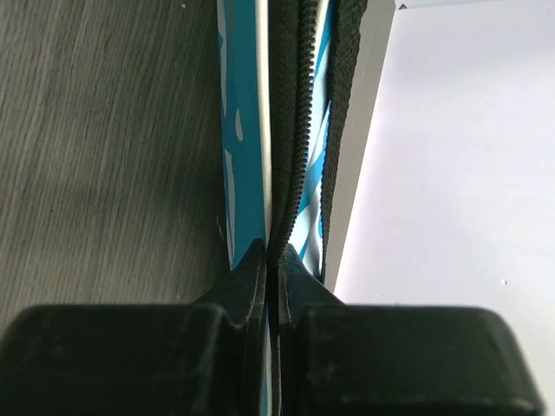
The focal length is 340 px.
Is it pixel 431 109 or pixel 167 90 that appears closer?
pixel 167 90

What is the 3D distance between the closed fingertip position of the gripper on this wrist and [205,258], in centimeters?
13.5

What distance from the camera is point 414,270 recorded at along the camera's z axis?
1.760 ft

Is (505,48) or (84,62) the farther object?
(505,48)

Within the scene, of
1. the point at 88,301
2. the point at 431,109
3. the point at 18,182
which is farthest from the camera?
the point at 431,109

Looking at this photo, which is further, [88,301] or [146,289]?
[146,289]

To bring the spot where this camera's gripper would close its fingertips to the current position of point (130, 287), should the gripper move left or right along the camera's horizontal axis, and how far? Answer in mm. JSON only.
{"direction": "left", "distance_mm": 91}

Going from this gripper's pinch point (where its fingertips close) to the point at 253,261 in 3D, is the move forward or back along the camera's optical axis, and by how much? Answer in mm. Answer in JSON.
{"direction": "back", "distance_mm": 36}

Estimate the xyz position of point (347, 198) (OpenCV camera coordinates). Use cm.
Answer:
(10.8, -1.5, 53.8)

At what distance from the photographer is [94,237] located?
18.7 centimetres

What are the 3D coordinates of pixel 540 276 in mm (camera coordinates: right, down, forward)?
(360, 95, 462)

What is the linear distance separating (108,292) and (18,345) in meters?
0.19

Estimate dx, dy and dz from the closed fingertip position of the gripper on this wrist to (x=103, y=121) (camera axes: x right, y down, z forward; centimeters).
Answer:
(-9.1, -6.4, 3.1)

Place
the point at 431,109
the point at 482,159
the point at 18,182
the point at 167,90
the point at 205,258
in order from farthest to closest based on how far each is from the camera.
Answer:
the point at 431,109, the point at 482,159, the point at 205,258, the point at 167,90, the point at 18,182

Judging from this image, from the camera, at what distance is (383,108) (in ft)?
1.95

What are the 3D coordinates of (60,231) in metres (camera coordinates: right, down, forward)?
(-0.111, 0.012, 0.171)

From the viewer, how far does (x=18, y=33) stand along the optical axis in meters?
0.14

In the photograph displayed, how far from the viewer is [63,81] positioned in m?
0.16

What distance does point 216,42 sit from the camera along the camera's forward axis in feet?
0.79

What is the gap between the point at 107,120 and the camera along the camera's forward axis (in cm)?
18.2

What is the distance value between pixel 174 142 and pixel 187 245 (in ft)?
0.25

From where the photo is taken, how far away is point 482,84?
20.87 inches

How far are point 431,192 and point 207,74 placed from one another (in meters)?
0.43

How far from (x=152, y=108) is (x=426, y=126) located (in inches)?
19.06

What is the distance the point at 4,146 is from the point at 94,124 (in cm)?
4.2

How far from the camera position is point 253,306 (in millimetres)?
77

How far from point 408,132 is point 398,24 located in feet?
0.67
